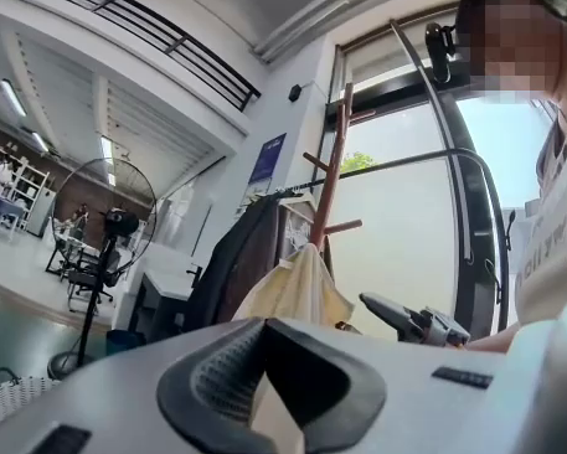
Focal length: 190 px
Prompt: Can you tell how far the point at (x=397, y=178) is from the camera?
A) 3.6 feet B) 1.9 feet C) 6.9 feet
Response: A) 3.6 feet

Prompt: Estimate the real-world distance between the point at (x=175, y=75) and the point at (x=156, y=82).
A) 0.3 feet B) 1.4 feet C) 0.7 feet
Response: C) 0.7 feet

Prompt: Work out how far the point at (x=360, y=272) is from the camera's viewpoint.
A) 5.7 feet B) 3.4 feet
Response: B) 3.4 feet

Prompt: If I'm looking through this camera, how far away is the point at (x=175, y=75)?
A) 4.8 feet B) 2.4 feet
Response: A) 4.8 feet

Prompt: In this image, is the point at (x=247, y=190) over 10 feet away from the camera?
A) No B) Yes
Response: A) No

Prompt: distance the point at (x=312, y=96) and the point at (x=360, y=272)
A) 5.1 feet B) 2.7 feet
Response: A) 5.1 feet

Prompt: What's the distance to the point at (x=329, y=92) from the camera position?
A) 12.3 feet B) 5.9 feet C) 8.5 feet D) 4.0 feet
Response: B) 5.9 feet

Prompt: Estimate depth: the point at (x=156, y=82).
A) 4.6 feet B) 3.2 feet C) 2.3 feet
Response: A) 4.6 feet

